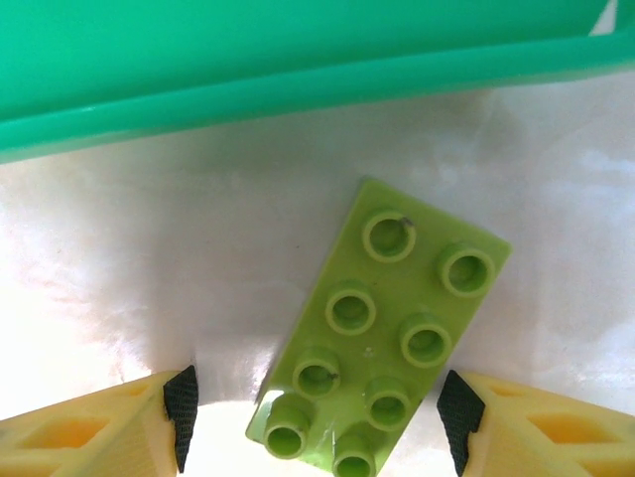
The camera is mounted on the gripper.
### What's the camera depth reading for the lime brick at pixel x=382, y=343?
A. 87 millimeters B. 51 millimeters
A

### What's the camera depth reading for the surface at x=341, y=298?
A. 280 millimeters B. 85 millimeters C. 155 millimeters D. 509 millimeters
B

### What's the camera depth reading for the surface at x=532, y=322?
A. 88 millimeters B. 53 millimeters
A

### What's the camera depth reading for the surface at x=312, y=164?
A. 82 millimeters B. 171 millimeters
A

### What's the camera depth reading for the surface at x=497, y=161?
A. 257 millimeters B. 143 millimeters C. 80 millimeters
C

